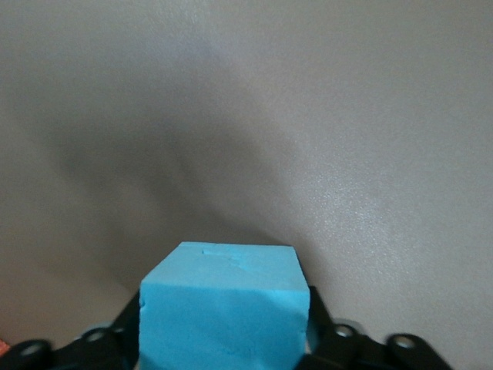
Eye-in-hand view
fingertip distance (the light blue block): 6 cm
